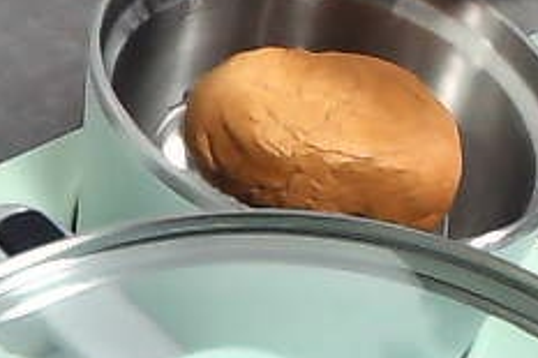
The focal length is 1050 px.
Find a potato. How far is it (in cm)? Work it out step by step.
Location: (322, 137)
Edges: (183, 112), (462, 151)
Apparent size = √((462 - 183)² + (151 - 112)²) = 282 px
Physical size ≈ 9.1 cm
Depth = focal length · physical size / apparent size = 1050 · 9.1 / 282 = 33.9 cm
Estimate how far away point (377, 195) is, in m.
0.322
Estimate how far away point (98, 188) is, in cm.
32.8
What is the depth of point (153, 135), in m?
0.362
